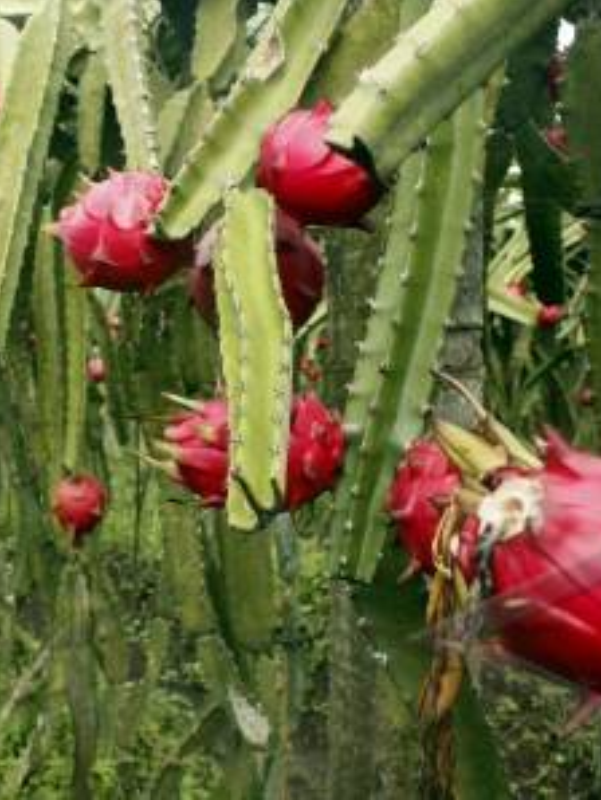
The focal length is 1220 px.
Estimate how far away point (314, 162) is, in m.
0.829
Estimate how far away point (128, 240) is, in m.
0.972
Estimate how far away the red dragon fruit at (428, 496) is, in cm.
81.2
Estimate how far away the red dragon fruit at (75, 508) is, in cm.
191.8
